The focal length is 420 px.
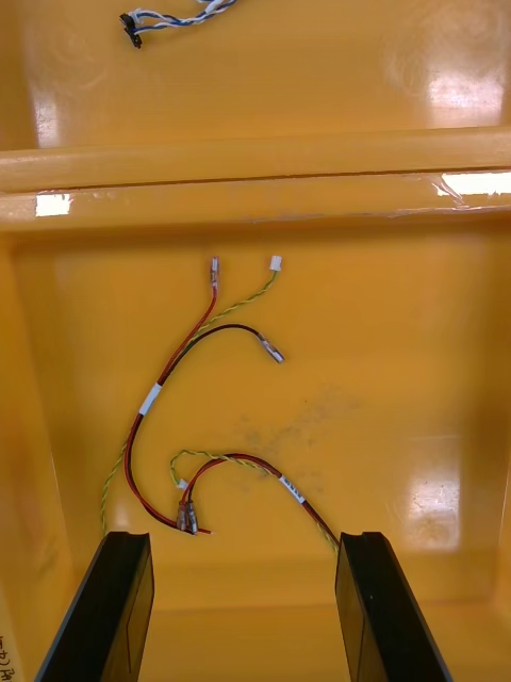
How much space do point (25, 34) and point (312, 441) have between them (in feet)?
0.90

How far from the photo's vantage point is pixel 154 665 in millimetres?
276

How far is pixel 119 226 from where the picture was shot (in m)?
0.18

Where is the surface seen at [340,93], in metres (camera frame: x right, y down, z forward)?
(0.049, -0.129, 0.217)

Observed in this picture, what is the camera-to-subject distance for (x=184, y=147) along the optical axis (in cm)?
16.6

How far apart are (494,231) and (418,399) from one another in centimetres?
10.7

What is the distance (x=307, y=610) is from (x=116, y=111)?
1.132ft

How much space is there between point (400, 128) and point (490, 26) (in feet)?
0.20

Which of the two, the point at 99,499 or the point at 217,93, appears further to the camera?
the point at 99,499

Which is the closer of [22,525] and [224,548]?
[22,525]

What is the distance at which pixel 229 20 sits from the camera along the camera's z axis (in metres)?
0.21

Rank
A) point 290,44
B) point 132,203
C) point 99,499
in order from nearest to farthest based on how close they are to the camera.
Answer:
point 132,203 < point 290,44 < point 99,499

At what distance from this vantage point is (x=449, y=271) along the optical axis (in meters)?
0.24

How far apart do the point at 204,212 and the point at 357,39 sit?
0.13 meters

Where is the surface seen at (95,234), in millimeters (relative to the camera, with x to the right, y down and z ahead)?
(-85, -59, 235)

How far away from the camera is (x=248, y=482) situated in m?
0.28

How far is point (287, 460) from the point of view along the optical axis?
10.74 inches

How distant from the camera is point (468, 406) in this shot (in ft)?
0.87

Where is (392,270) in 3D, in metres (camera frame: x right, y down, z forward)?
(0.084, -0.041, 0.242)

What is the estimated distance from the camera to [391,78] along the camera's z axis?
0.22 meters

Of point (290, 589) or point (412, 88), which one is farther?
point (290, 589)

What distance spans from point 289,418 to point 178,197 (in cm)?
15.3

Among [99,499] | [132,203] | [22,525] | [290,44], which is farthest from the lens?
[99,499]
